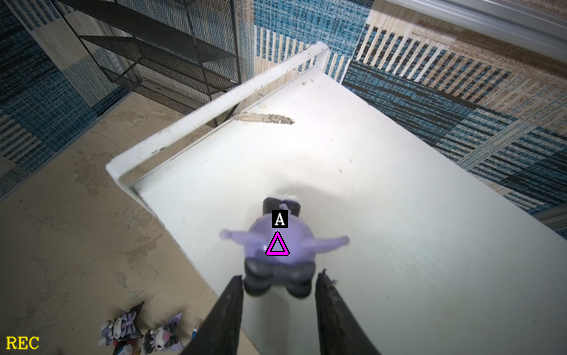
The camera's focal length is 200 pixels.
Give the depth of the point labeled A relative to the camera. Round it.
3 in
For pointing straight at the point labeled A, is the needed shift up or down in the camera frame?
up
